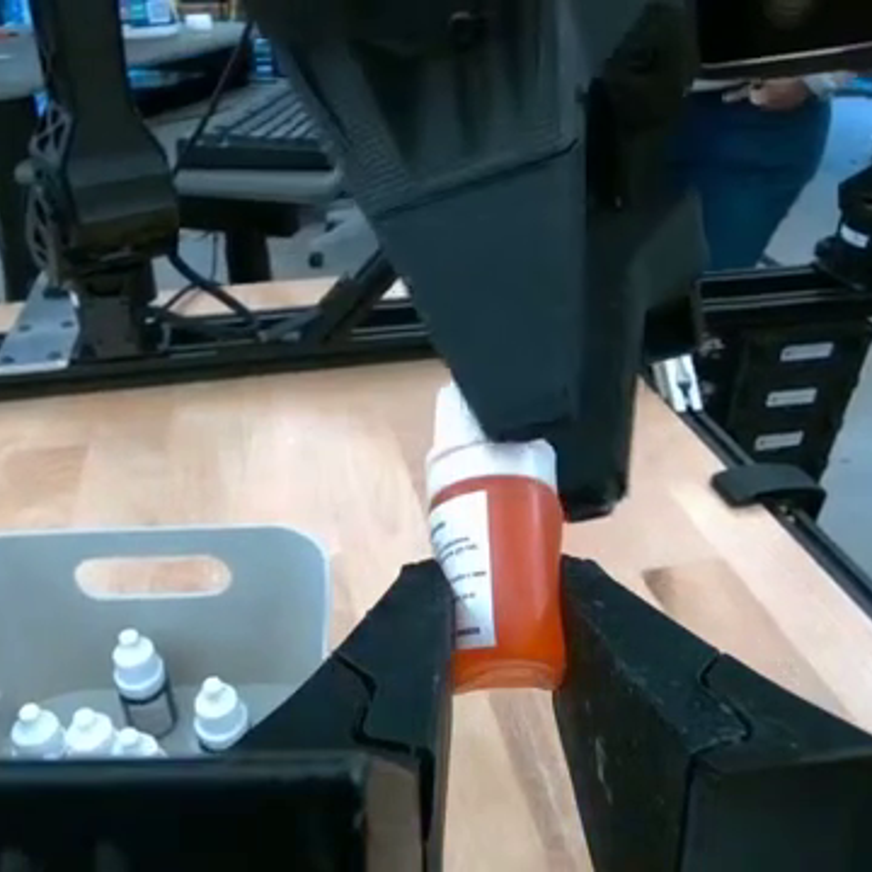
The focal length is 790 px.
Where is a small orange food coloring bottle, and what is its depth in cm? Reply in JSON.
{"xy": [502, 582], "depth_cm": 9.1}
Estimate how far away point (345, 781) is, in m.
0.035
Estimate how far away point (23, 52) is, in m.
0.900
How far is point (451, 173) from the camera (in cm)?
10.6
